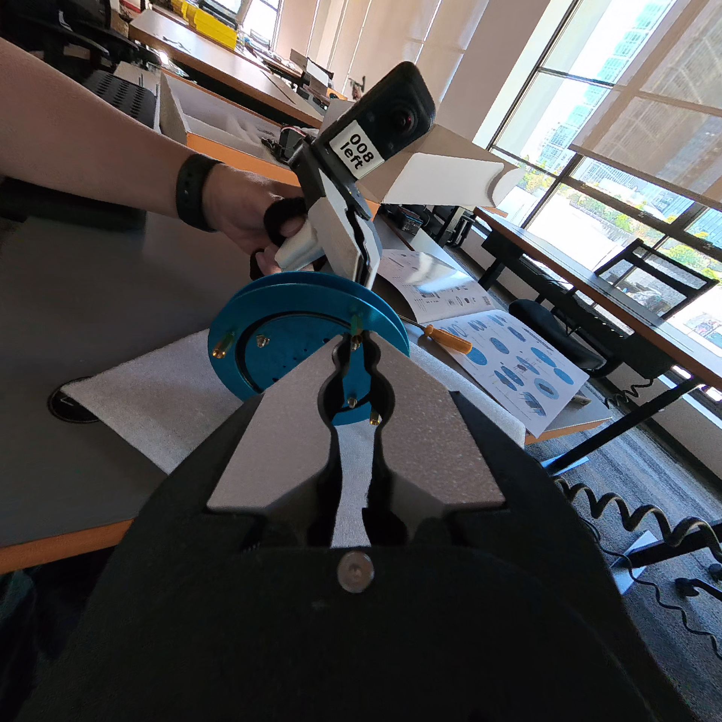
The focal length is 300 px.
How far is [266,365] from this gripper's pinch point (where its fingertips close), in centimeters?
6.5

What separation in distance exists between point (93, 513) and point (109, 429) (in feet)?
0.155

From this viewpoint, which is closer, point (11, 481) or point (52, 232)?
point (11, 481)

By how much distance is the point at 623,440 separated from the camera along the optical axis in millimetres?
2134

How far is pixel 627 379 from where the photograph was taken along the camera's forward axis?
261.2cm

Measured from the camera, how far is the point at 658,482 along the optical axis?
6.249 ft

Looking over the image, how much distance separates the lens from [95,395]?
0.181 m

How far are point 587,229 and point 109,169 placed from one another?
4014 mm

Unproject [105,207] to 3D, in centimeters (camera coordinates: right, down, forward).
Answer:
(-24.8, -14.8, 29.3)

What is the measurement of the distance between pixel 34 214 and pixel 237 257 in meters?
0.170

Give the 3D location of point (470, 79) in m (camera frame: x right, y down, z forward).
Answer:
(1.366, -3.516, 3.789)

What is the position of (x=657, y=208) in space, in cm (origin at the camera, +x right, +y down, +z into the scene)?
(259.7, -133.4, 264.9)

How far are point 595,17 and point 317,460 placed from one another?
16.745 ft

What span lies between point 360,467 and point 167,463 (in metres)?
0.123

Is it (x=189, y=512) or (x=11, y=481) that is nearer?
(x=189, y=512)

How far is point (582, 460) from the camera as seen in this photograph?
1.682 m

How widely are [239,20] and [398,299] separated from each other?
156.79 inches

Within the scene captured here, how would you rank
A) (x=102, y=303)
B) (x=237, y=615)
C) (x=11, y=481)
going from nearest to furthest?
1. (x=237, y=615)
2. (x=11, y=481)
3. (x=102, y=303)

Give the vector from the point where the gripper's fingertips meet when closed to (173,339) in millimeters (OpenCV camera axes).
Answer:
(-147, -4, 86)

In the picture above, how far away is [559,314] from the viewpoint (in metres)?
1.907

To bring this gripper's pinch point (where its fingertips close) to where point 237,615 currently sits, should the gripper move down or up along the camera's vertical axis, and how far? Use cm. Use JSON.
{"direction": "down", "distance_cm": 5.1}

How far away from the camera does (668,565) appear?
138.3cm

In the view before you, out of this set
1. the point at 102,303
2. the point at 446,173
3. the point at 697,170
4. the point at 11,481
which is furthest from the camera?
the point at 697,170

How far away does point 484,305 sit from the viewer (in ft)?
1.989

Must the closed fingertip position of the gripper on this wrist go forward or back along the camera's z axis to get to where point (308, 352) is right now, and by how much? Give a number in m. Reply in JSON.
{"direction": "forward", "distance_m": 0.023}

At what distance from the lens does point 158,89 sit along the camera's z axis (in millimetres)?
702

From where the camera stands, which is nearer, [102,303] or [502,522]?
[502,522]
